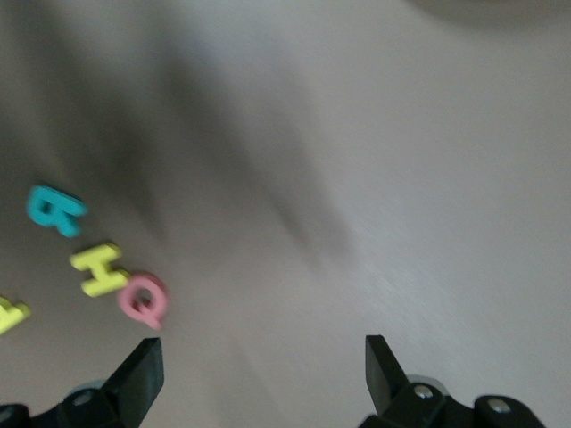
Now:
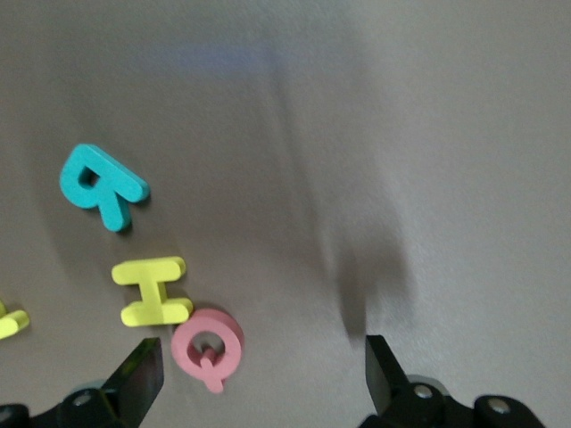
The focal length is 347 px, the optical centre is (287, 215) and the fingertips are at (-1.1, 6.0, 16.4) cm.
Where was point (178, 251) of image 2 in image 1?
[111, 240]
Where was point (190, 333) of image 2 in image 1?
[129, 291]
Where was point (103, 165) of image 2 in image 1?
[54, 197]
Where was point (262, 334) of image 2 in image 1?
[178, 283]
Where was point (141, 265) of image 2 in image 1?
[88, 253]
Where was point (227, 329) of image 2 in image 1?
[154, 285]
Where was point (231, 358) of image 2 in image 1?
[161, 303]
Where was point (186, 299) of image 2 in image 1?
[122, 270]
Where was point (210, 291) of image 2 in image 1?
[137, 261]
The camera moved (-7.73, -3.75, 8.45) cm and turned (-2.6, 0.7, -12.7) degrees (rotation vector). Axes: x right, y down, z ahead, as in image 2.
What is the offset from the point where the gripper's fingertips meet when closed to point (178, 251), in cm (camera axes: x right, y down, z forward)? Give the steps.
Match in image 1: (111, 240)
Lens distortion: small
Corrected for the turn = (111, 240) rotated by (2.6, -0.7, 12.7) degrees = (106, 184)
Disparity in x = 106 − 178 = -72 px
Pixels from centre = 106 − 287 = -181 px
Depth = (focal length × move right − pixels from centre × move ahead) / disparity = (347 × (-7.73) − (-181) × 8.45) / (-72) = (-2682.31 − (-1529.45)) / (-72) = -1152.86 / (-72) = 16.0 cm
Right of the camera = (x − centre x) × depth / focal length = (178 − 287) × 16.0 / 347 = -5.0 cm
Down from the camera = (y − centre y) × depth / focal length = (251 − 215) × 16.0 / 347 = 1.7 cm
Offset = (right, down, depth) − fingertips = (-5.0, 1.7, 16.0) − (-1.1, 6.0, 16.4) = (-3.9, -4.3, -0.4) cm
If I closed now, would that point be between the fingertips? no
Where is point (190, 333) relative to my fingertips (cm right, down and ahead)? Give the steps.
Match in image 1: (129, 291)
Lens distortion: small
Corrected for the turn = (129, 291) rotated by (2.6, -0.7, 12.7) degrees = (114, 238)
Disparity in y = 238 − 333 = -95 px
Pixels from centre = 238 − 215 = 23 px
Depth = (focal length × move down − pixels from centre × move ahead) / disparity = (347 × (-3.75) − 23 × 8.45) / (-95) = (-1301.25 − 194.35) / (-95) = -1495.6 / (-95) = 15.7 cm
Right of the camera = (x − centre x) × depth / focal length = (190 − 287) × 15.7 / 347 = -4.4 cm
Down from the camera = (y − centre y) × depth / focal length = (333 − 215) × 15.7 / 347 = 5.3 cm
Offset = (right, down, depth) − fingertips = (-4.4, 5.3, 15.7) − (-1.1, 6.0, 16.4) = (-3.3, -0.7, -0.7) cm
If I closed now, would that point be between the fingertips? maybe
